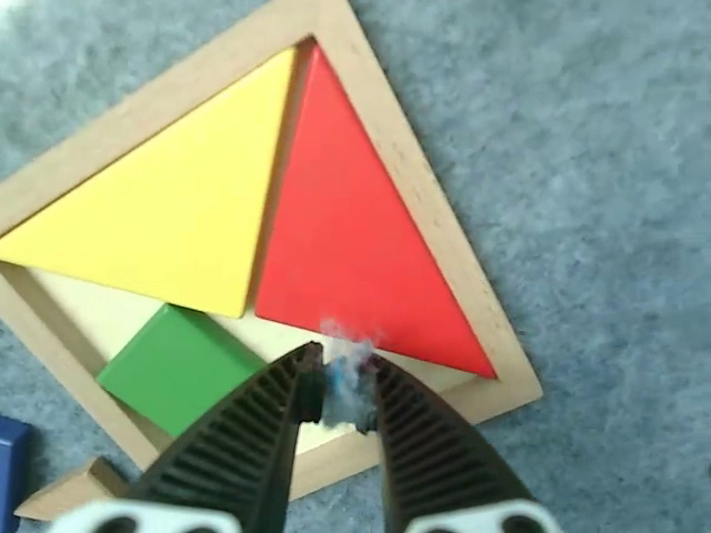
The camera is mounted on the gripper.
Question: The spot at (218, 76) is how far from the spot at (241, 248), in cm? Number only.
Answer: 4.1

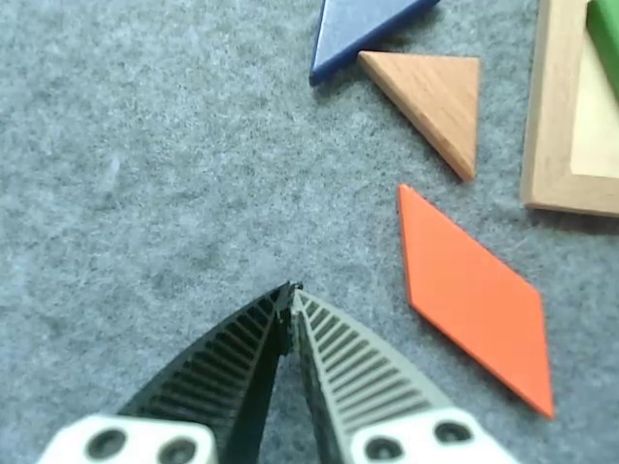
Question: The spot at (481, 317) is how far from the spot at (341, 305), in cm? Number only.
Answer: 3.9

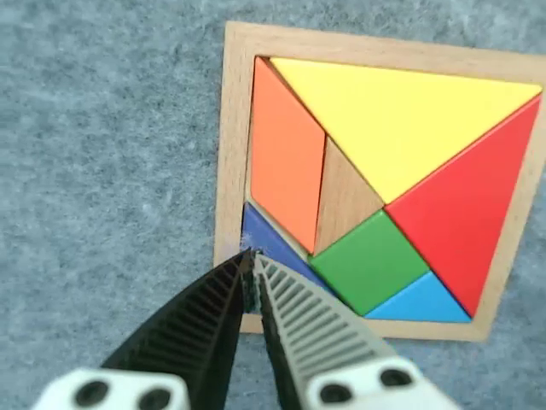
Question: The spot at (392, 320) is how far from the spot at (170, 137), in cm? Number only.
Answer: 11.7

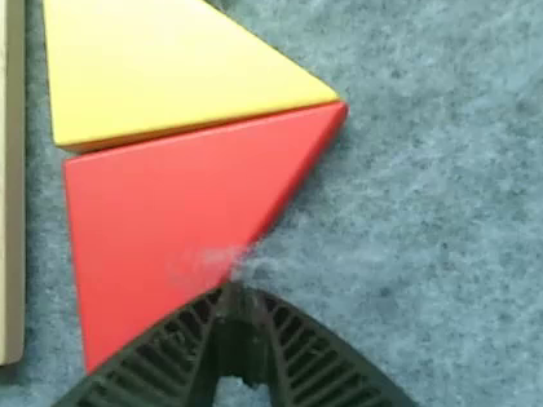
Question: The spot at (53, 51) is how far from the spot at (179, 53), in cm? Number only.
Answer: 3.2

